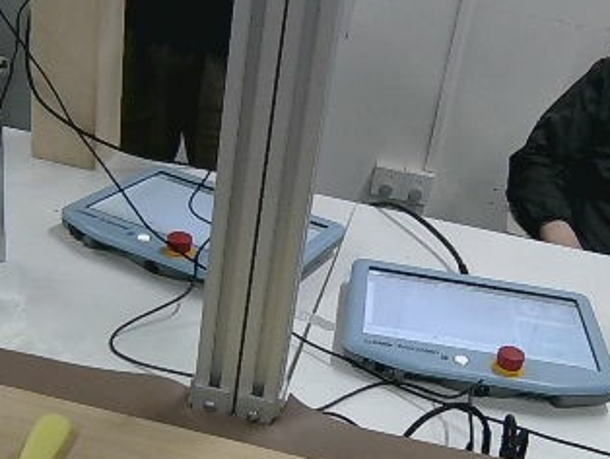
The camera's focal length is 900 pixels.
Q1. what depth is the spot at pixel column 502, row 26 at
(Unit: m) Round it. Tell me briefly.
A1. 2.5 m.

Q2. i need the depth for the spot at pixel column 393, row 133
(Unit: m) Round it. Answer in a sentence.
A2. I'd say 2.6 m.

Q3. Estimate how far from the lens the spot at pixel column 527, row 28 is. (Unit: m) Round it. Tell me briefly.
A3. Around 2.4 m.

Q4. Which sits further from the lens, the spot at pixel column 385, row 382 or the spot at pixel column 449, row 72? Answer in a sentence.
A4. The spot at pixel column 449, row 72 is the more distant one.

